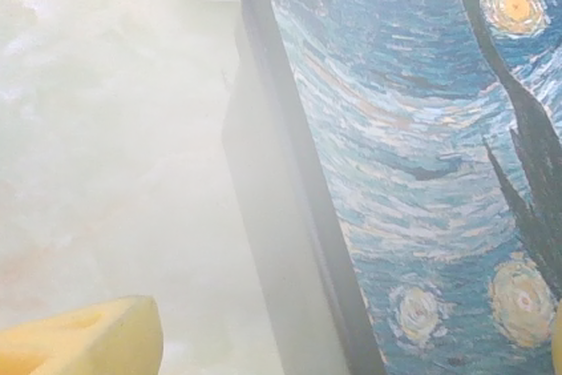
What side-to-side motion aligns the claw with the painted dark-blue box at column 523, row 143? 35 millimeters to the right, roughly.
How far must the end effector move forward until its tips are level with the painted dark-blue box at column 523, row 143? 25 millimeters or so.
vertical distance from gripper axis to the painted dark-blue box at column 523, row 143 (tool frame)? Shift 17 millimeters up to line up.
